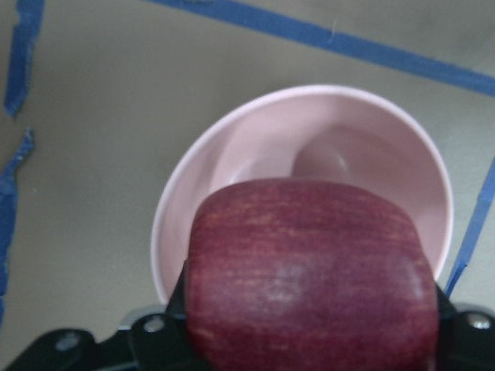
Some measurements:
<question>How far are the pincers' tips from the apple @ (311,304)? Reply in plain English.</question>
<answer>The distance separating the apple @ (311,304) from the fingertips is 5.2 cm.</answer>
